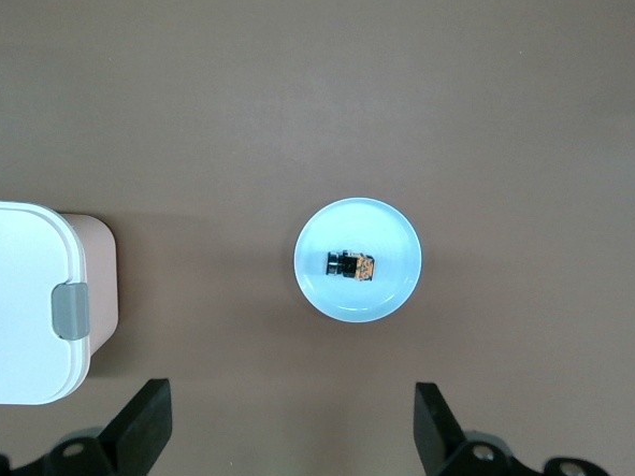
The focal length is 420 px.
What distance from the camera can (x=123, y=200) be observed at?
608mm

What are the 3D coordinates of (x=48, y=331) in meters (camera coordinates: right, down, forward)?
(-0.304, 0.106, 0.471)

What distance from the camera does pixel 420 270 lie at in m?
0.621

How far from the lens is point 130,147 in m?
0.596

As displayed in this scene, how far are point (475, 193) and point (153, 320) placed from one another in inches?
20.42

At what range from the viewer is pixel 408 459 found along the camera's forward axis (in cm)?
66.6

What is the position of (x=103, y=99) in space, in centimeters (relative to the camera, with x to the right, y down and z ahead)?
(-30.1, -19.5, 58.7)

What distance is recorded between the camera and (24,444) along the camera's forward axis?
0.665 m

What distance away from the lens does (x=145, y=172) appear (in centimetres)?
60.1

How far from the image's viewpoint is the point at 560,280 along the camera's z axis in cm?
62.1

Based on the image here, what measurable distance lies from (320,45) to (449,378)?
20.96 inches

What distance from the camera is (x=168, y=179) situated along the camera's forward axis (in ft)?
1.978

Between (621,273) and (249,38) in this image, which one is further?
(621,273)

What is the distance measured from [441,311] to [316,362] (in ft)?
0.680

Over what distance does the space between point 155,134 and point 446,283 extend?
477mm

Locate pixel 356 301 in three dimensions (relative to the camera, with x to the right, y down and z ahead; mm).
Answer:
(58, 95, 624)

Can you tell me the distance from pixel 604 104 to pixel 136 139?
0.669 metres

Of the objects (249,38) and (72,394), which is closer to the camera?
(249,38)

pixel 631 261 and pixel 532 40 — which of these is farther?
pixel 631 261

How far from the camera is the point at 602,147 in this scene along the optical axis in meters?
0.592

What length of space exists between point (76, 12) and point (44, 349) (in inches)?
17.61
